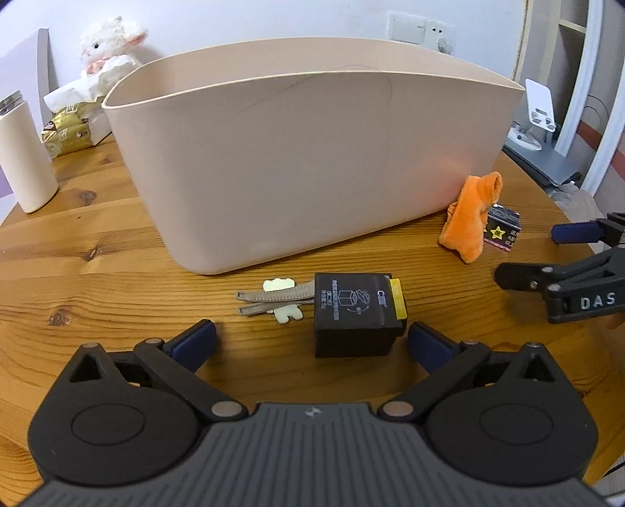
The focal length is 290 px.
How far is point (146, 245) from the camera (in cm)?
19.7
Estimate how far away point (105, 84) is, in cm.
34.3
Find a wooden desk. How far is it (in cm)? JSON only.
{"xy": [98, 249], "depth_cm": 19.3}
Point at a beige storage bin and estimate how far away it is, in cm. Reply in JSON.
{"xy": [313, 163], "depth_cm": 13.1}
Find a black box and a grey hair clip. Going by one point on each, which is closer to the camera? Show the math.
Black box: pixel (358, 316), depth ≈ 12.6 cm
Grey hair clip: pixel (281, 296), depth ≈ 15.9 cm
Depths: 12.6 < 15.9
Answer: black box
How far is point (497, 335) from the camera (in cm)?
14.9
